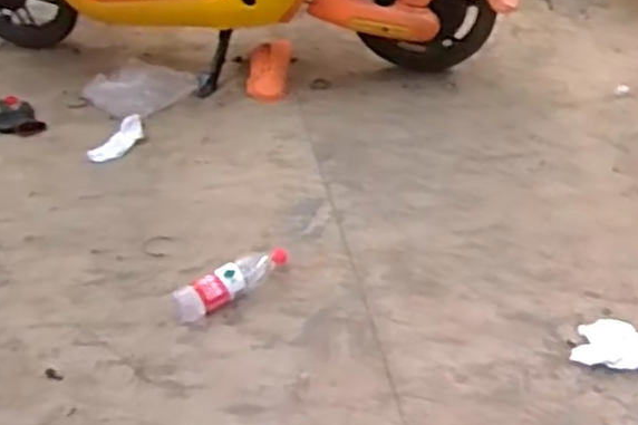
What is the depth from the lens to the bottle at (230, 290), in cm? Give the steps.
Opposite edges: (176, 313), (286, 252)
True size across the line of sight: about 21.6 cm
Size in the image = sqrt((286 - 176)^2 + (313 - 252)^2) = 126 px
Focal length: about 770 px
Depth = focal length * true size / size in the image = 770 * 21.6 / 126 = 132.0 cm
